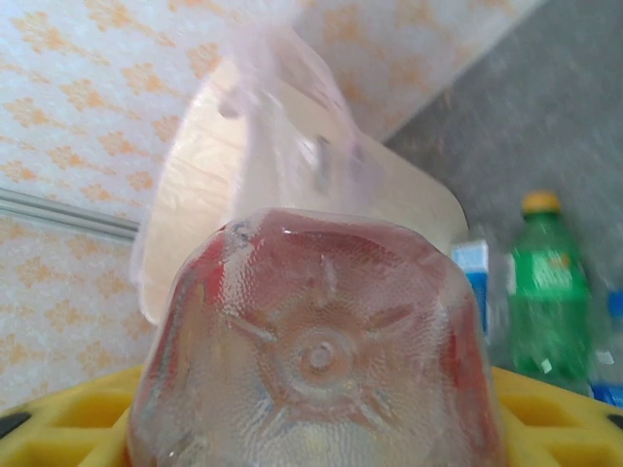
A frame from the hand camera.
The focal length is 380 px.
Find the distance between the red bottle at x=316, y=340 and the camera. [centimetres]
Approximately 6.8 centimetres.
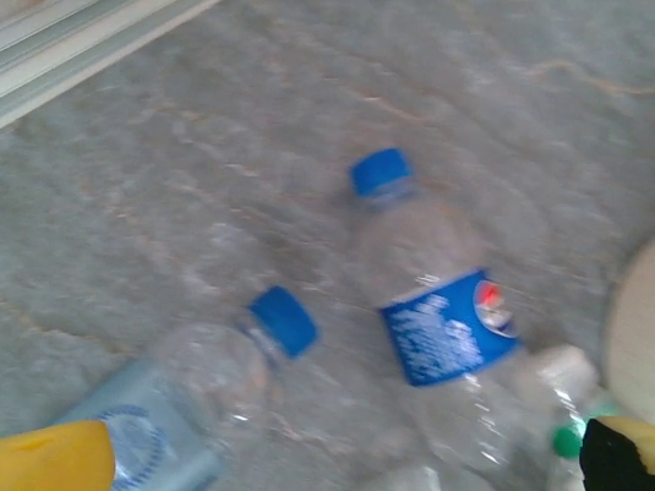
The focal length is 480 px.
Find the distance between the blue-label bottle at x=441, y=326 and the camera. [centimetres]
Approximately 21.2 centimetres.
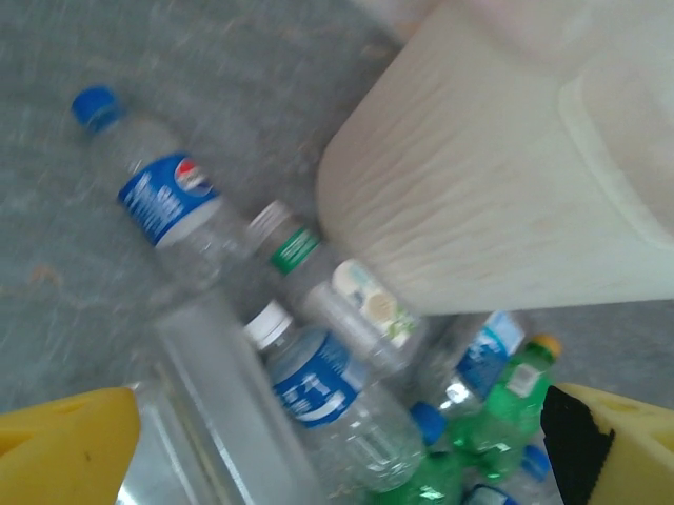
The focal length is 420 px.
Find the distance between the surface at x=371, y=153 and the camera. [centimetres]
Approximately 29.5 centimetres.
